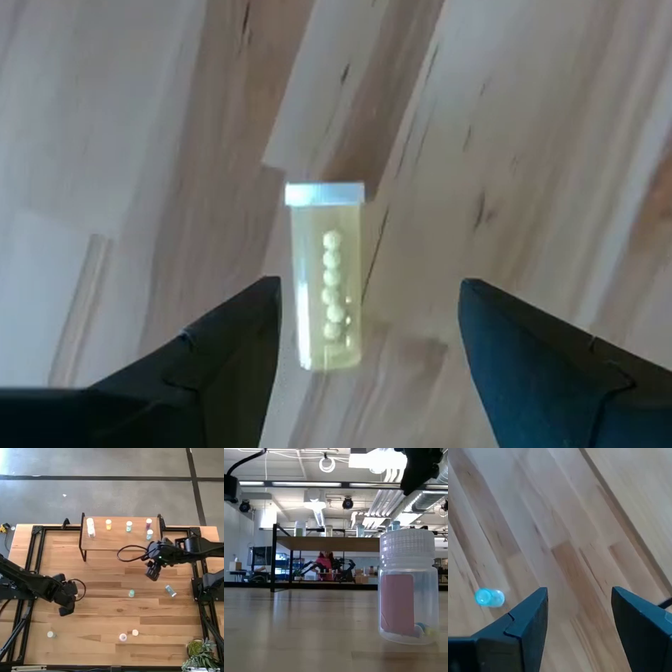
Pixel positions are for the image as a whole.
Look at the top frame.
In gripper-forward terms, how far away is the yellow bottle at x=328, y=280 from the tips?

0.049 metres

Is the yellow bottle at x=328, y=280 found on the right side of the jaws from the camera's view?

no

